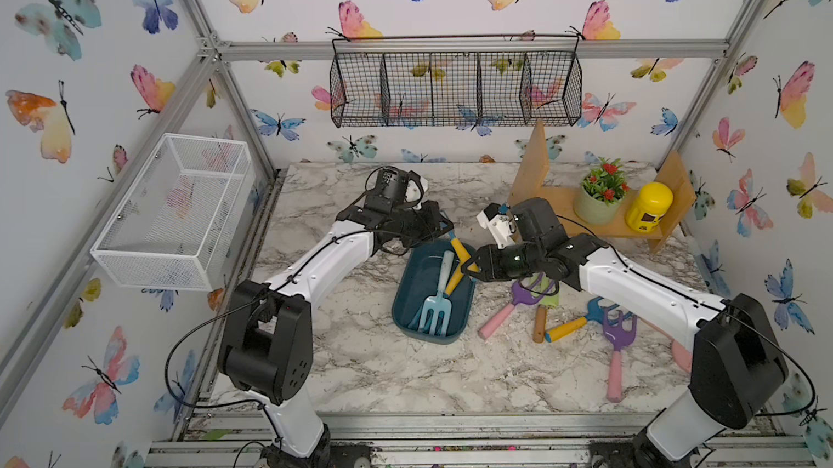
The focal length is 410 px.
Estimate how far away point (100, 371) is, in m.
0.677
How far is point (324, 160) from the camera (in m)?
1.255
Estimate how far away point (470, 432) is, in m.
0.814
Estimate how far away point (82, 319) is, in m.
0.646
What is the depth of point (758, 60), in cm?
90.0
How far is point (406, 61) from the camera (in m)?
0.954
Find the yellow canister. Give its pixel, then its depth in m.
(653, 200), 0.921 m
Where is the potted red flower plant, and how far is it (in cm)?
(607, 173), 90.1 cm
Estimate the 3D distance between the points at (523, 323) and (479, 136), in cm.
54.8
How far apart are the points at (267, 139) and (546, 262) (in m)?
0.896
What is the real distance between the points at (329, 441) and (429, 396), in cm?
22.2
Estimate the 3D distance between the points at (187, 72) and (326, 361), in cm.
68.7
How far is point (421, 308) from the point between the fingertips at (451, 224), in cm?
21.1
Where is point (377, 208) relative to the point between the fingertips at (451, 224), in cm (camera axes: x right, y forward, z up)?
-12.9, -17.2, 3.4
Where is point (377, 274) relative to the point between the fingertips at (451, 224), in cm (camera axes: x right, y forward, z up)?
-18.0, 13.3, -12.5
